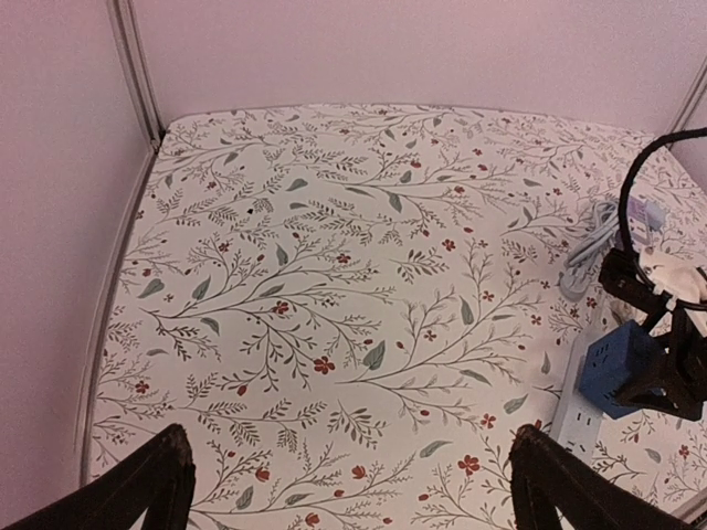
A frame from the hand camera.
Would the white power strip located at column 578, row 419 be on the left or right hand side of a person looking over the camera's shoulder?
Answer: Right.
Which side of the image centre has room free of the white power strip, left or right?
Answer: Left.
